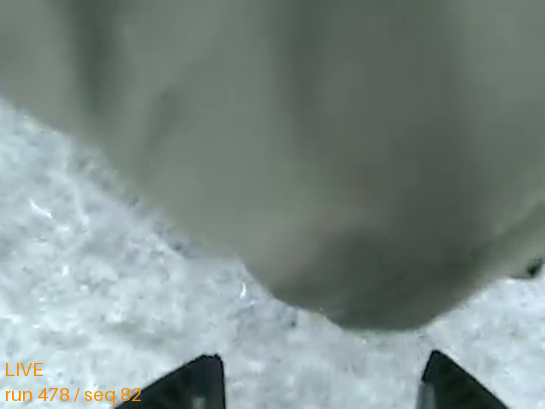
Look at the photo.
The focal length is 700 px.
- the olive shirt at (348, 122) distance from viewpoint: 5.0 inches.
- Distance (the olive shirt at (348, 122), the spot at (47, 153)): 2.1 inches.
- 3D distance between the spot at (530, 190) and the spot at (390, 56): 1.6 inches.
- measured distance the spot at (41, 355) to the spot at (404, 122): 3.7 inches.
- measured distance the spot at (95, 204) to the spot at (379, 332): 2.8 inches.
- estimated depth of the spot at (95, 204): 5.3 inches.
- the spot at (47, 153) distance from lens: 5.0 inches.
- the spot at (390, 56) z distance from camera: 4.8 inches.
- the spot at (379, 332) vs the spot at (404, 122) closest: The spot at (404, 122).
